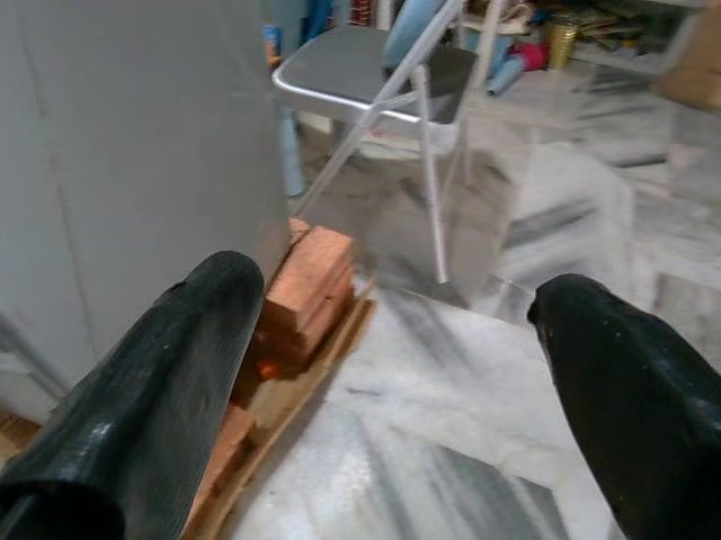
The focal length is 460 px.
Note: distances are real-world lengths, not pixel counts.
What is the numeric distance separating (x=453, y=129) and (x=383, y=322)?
424mm

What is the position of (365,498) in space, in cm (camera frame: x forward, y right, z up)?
(76.4, 0.9, -39.0)

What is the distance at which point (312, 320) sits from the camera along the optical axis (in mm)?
839

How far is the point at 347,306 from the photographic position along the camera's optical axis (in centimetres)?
98.4

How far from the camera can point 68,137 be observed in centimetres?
37.4

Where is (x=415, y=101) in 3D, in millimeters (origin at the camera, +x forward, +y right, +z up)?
(806, 97, 291)

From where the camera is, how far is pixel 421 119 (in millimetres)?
792

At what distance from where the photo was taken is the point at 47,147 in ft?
1.181

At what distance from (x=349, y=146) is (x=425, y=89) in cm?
18.5

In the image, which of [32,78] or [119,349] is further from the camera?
[32,78]

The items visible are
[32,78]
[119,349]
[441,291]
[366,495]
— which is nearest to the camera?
[119,349]

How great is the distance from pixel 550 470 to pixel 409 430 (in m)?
0.252

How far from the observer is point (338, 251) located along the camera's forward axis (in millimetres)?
873

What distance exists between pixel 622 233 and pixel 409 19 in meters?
0.823

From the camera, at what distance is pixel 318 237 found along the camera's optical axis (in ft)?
2.920

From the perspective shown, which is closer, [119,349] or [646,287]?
[119,349]

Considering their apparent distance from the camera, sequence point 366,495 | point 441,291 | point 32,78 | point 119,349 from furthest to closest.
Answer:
point 441,291
point 366,495
point 32,78
point 119,349

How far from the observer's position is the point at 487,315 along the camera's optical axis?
1.016 meters

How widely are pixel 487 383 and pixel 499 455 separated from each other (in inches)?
5.51

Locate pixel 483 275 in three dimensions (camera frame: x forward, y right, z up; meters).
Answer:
(1.102, 0.297, -0.022)

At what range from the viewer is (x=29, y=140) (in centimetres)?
34.5

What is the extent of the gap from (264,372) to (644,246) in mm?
1013

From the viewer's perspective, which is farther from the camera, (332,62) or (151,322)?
(332,62)
